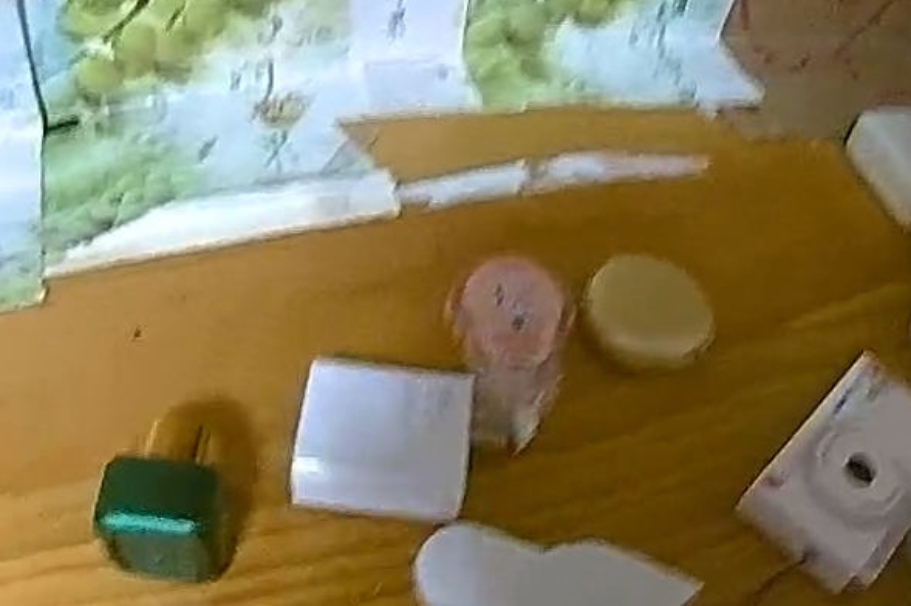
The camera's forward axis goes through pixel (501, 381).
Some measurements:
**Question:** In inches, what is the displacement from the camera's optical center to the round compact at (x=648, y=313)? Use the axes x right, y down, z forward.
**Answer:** [2.1, -1.0, 14.4]

